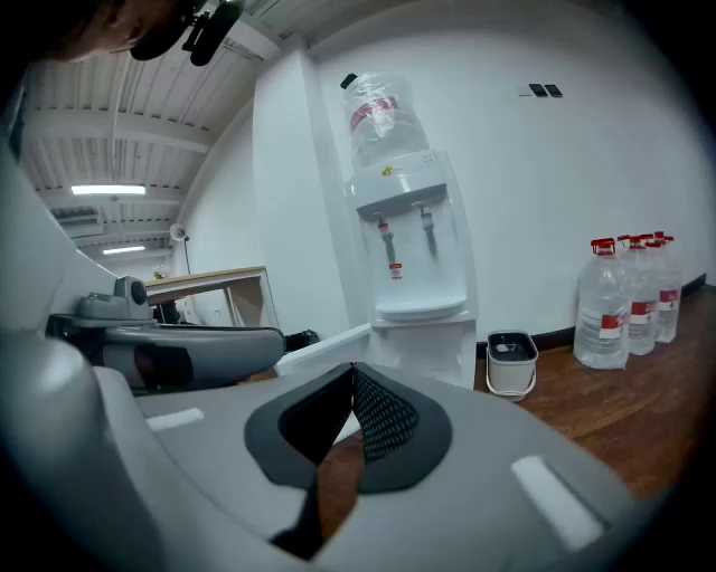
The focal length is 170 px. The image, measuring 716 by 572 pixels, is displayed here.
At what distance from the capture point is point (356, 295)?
808mm

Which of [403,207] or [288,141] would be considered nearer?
[403,207]

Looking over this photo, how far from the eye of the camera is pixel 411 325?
1.509ft

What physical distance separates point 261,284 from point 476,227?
4.794 ft

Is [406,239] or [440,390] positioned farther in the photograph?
[406,239]

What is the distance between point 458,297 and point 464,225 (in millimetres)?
176

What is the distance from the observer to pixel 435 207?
0.38 metres

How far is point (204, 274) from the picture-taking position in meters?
0.86

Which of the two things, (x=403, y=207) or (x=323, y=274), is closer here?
(x=403, y=207)

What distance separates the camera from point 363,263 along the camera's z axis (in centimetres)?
46.3

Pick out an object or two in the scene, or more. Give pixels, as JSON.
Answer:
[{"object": "large bottle", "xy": [380, 113]}]

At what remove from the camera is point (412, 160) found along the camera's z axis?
0.36m

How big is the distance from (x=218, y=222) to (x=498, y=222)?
250.8 cm

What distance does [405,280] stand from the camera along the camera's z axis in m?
0.45

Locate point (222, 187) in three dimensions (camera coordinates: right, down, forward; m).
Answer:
(-1.602, -1.114, 1.532)

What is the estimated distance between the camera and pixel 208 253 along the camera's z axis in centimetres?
183.7

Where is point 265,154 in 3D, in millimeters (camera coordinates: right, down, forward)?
(-582, -806, 850)

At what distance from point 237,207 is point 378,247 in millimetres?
1656
